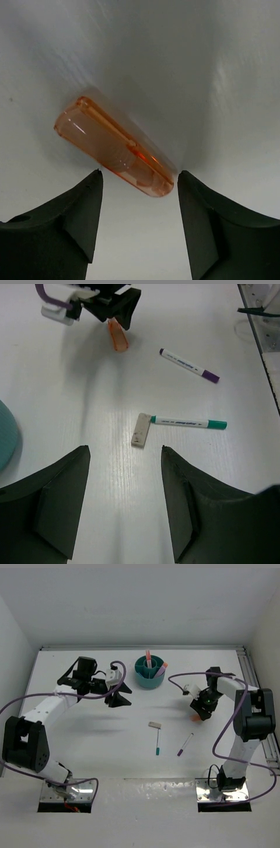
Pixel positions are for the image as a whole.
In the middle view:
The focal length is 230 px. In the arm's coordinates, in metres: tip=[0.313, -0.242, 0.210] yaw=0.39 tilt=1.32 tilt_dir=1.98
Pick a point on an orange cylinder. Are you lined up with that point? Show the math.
Orange cylinder: pixel (118, 336)
Where the gripper would land if lowered vertically: (140, 497)
Offset right in the picture ≈ -0.037 m
Offset up in the picture ≈ 0.305 m
Picture right, in the arm's axes = (cos(yaw), sin(yaw)) = (cos(0.39), sin(0.39)) = (0.925, 0.380)
Picture up, in the arm's axes = (-sin(yaw), cos(yaw)) = (-0.380, 0.925)
Move = offset right * picture right + offset up * picture up = -0.037 * (0.925, 0.380) + 0.305 * (-0.380, 0.925) = (-0.150, 0.268) m
Target = tip + move = (0.313, -0.242) + (-0.150, 0.268) = (0.163, 0.026) m
Distance to move = sqrt((-0.150)^2 + 0.268^2) = 0.307 m
Lined up (within 0.02 m)? 0.307 >= 0.02, so no
